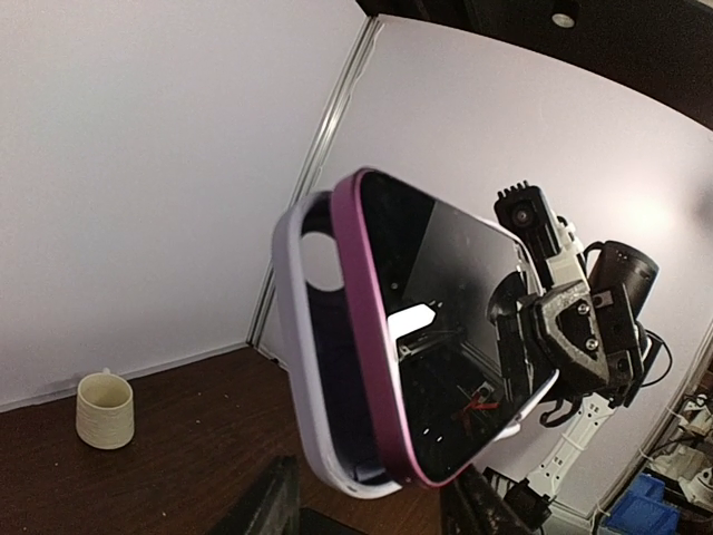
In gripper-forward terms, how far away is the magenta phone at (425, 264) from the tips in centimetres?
The fingertips would draw level with the magenta phone after a forward move of 1.8 cm.
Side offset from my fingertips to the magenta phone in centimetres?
The left-right offset of the magenta phone with respect to the end effector is 1.2 cm right.
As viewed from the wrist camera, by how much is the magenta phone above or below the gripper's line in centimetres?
The end-effector-frame vertical offset from the gripper line to the magenta phone comes out to 5.4 cm up.
